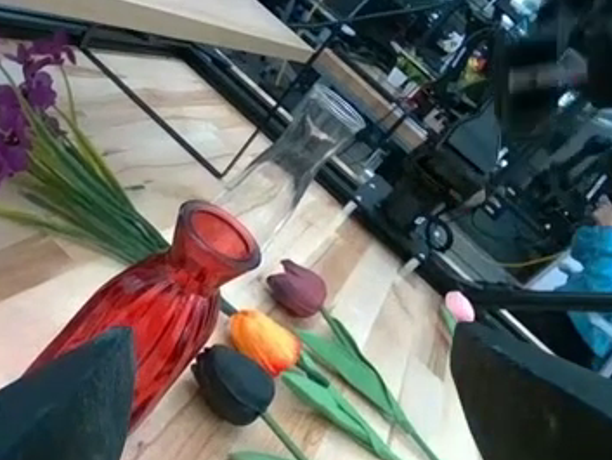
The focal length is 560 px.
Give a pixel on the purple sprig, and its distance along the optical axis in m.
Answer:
(4, 127), 0.309 m

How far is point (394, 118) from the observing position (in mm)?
1971

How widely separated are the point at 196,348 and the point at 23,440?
0.167 m

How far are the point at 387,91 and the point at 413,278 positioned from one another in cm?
147.4

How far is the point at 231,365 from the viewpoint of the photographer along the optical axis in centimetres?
29.3

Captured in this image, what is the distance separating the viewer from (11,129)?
308 millimetres

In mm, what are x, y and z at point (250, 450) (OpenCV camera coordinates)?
(-30, 118, 295)

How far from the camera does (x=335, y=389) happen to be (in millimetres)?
381

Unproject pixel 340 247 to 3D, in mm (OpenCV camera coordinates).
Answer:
(37, 20, 630)

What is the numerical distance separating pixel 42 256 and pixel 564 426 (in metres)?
0.280

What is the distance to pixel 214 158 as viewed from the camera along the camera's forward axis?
57.5cm

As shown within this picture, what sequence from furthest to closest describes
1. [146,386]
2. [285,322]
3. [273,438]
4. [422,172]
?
[422,172]
[285,322]
[273,438]
[146,386]

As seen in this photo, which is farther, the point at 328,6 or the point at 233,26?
the point at 328,6

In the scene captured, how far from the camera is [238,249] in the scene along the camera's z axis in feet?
0.714

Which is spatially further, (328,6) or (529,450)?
(328,6)

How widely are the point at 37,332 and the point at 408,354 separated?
0.362 m

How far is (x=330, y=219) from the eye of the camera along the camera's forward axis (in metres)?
0.676

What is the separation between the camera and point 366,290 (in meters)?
0.583
